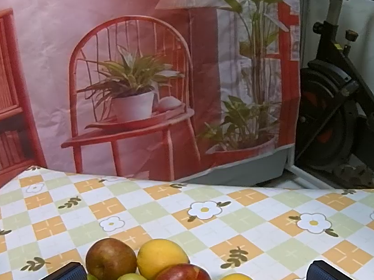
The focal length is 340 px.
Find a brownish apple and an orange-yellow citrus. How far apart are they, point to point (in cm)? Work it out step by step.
Brownish apple: at (111, 261), depth ~ 39.4 cm
Orange-yellow citrus: at (163, 259), depth ~ 39.8 cm
Gap across the image ~ 6.2 cm
Depth gap = 39.8 - 39.4 = 0.4 cm
Straight-line distance = sqrt(gap across the image**2 + depth gap**2) = sqrt(6.2**2 + 0.4**2) = 6.2 cm
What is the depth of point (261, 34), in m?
1.156
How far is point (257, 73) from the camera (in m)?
1.221
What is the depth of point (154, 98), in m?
1.065
